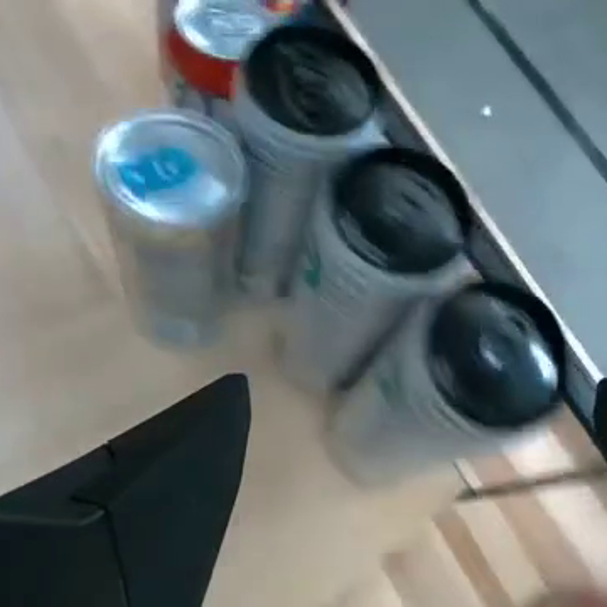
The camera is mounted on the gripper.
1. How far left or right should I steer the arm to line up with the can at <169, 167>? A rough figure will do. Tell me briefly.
From here, 9 cm to the left.
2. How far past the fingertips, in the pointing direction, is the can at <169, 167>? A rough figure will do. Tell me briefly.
About 11 cm.
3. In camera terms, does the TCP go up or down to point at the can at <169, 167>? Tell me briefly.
Head up to aim at the can at <169, 167>.
